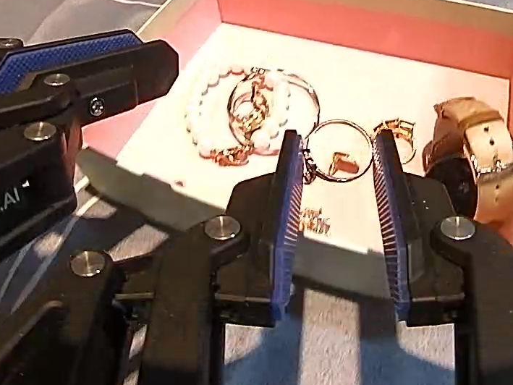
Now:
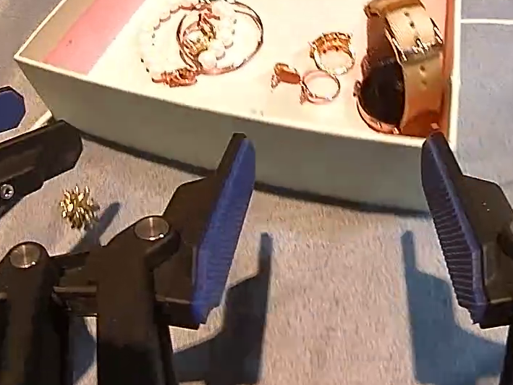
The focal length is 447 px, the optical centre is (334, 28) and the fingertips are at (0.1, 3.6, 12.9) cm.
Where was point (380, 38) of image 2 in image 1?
[447, 136]
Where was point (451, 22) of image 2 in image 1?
out of view
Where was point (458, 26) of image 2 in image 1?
out of view
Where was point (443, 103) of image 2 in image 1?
out of view
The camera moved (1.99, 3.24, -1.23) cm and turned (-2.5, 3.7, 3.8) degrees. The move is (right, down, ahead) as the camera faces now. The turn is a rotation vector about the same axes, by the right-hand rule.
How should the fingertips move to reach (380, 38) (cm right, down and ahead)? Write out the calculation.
Match in image 1: (447, 136)
Lens distortion: small
With the camera's turn undone = (447, 136) rotated by (2.5, -3.7, -3.8) degrees = (422, 108)
Disparity in y = 108 - 38 = 70 px
Pixels from centre = 108 - 28 = 80 px
Depth = (focal length * move down - pixels from centre * move ahead) / disparity = (447 * 3.24 - 80 * (-1.23)) / 70 = (1448.28 - (-98.4)) / 70 = 1546.68 / 70 = 22.1 cm
Right of the camera = (x - centre x) * depth / focal length = (380 - 334) * 22.1 / 447 = 2.3 cm
Down from the camera = (y - centre y) * depth / focal length = (38 - 28) * 22.1 / 447 = 0.5 cm
From the fingertips = (right, down, depth) - fingertips = (2.3, 0.5, 22.1) - (0.1, 3.6, 12.9) = (2.2, -3.1, 9.2) cm
Is that point where the fingertips would close? no
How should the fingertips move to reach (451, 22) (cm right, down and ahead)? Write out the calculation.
Match in image 1: out of view, so can't triangulate
Depth by eye ~ 20.1 cm
Right of the camera = (x - centre x) * depth / focal length = (451 - 334) * 20.1 / 447 = 5.3 cm
Down from the camera = (y - centre y) * depth / focal length = (22 - 28) * 20.1 / 447 = -0.3 cm
From the fingertips = (right, down, depth) - fingertips = (5.3, -0.3, 20.1) - (0.1, 3.6, 12.9) = (5.2, -3.9, 7.2) cm
Is that point where the fingertips would close? no
